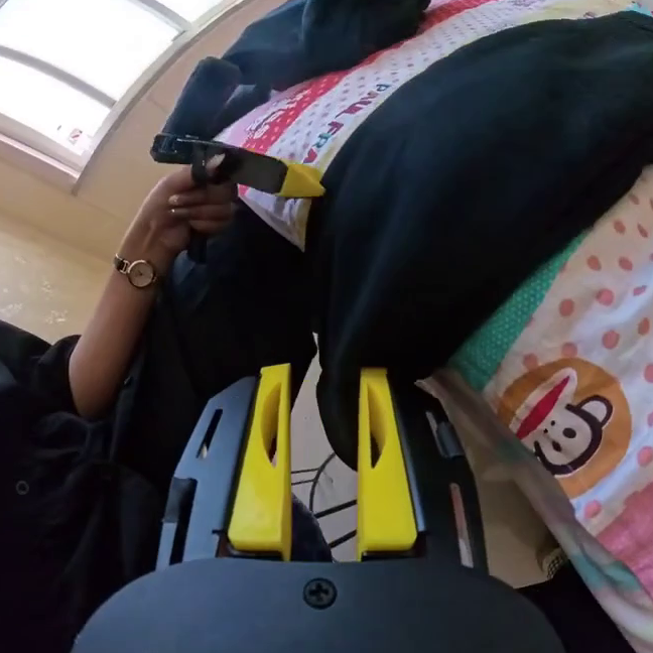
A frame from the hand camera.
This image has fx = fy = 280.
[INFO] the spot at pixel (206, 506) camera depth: 2 inches.
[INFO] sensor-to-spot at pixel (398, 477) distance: 3 inches.
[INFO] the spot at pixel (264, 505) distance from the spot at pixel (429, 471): 2 inches.
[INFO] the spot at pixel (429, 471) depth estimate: 3 inches.
